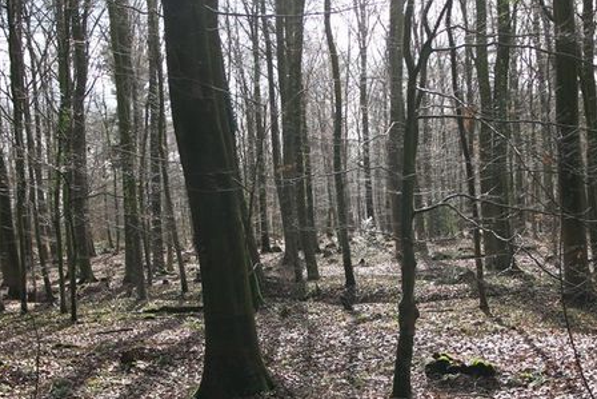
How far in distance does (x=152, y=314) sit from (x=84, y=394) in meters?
6.31

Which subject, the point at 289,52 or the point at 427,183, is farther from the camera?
the point at 427,183

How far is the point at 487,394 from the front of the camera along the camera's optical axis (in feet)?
26.6

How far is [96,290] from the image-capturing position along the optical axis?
73.2 feet

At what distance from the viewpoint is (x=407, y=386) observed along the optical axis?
7.98 metres

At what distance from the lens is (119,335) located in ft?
42.8

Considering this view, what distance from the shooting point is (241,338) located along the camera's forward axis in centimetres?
817

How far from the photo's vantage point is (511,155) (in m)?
7.04

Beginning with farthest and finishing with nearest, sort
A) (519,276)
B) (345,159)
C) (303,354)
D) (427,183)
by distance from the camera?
1. (427,183)
2. (345,159)
3. (519,276)
4. (303,354)

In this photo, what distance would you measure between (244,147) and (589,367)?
19304mm

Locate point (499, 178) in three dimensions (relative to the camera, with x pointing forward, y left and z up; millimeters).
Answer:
(17033, -5019, 535)

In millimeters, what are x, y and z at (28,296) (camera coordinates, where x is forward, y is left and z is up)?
(20336, 7560, -2747)

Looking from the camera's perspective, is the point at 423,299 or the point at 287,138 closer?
the point at 423,299

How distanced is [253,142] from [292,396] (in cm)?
1817

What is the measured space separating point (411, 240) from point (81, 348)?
6.78m

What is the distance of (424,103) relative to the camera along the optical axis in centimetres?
837

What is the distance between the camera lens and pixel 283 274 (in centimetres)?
2214

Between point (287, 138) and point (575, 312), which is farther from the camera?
point (287, 138)

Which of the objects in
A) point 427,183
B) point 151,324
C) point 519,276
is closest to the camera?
point 151,324

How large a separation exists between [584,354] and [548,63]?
1029 cm

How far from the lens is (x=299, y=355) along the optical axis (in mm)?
10972

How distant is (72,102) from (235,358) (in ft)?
28.8

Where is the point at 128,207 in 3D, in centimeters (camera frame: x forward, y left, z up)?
(1854, 438, -21)
